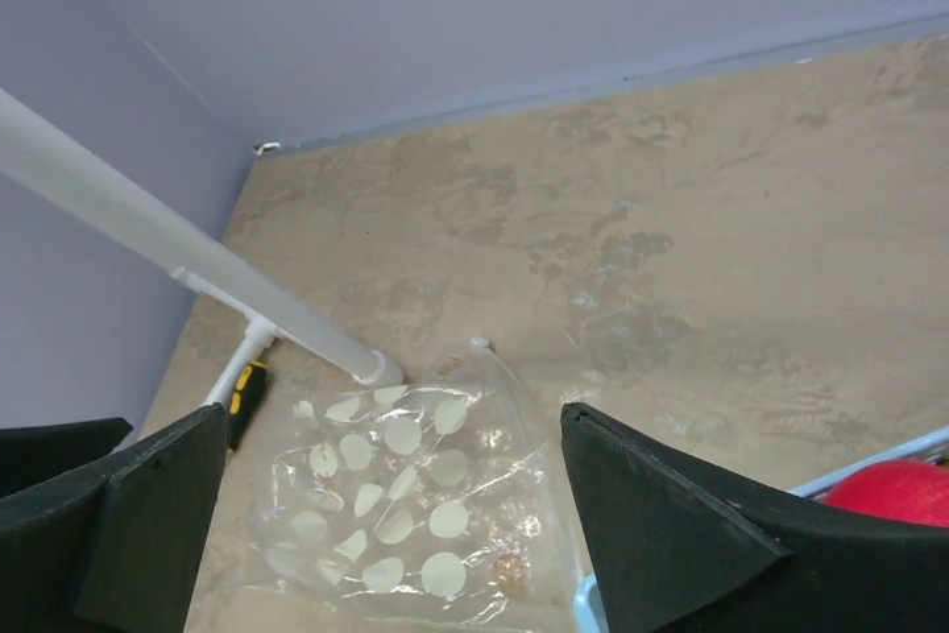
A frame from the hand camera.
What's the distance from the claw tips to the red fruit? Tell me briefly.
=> That's about 25.3 centimeters.
